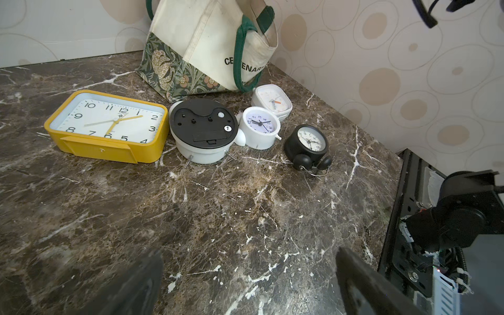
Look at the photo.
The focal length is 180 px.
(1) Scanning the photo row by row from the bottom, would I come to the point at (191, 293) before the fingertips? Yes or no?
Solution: Yes.
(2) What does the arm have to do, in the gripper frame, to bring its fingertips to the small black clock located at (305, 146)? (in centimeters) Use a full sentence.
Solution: It's 11.4 cm to the right, 5.6 cm down and 26.9 cm forward.
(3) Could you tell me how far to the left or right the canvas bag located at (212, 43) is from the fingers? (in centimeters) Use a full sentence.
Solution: For the fingers to line up with the canvas bag located at (212, 43), the hand should shift 7.3 cm to the left.
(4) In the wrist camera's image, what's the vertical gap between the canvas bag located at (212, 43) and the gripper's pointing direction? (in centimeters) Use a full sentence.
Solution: The TCP, moving up or down in the tool frame to center on the canvas bag located at (212, 43), needs to go 11.9 cm up.
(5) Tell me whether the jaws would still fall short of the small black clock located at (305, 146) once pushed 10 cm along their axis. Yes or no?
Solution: yes
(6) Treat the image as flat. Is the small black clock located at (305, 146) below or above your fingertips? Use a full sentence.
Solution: In the image, the small black clock located at (305, 146) is above the fingertips.
